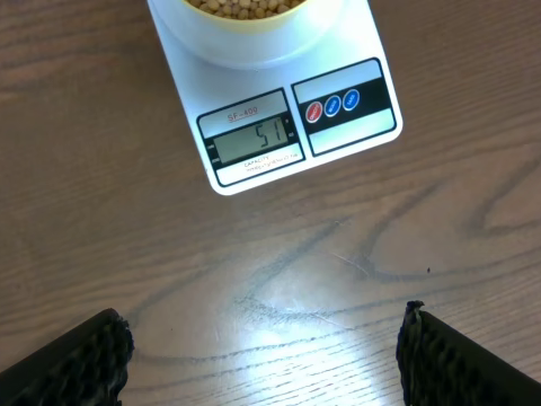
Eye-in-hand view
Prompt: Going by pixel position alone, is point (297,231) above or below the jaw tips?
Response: above

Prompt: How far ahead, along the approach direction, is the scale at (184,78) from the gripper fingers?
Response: 20.4 centimeters

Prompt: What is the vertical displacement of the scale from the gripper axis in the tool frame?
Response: up by 3.8 centimeters

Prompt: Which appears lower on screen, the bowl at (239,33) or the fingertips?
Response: the fingertips

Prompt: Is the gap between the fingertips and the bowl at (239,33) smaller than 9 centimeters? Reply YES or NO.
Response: NO

